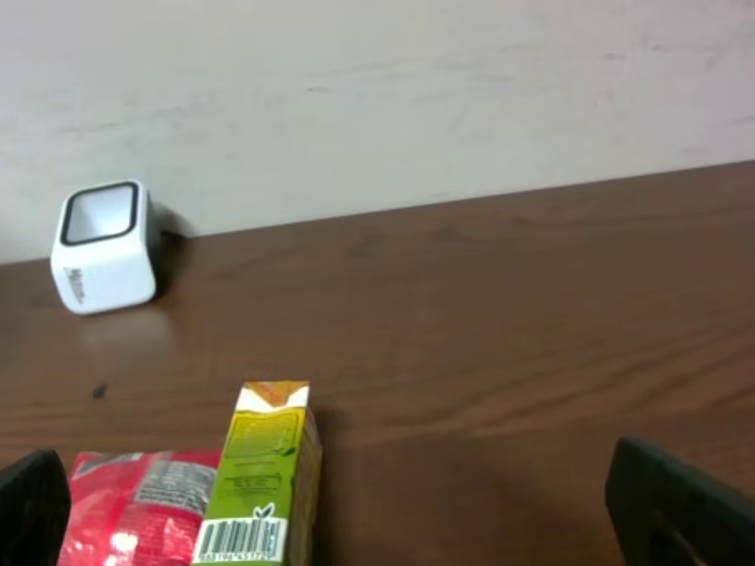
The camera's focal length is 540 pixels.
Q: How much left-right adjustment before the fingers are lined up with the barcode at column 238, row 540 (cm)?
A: Probably 3.6cm left.
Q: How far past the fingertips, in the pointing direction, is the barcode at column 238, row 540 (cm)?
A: Roughly 8.3cm.
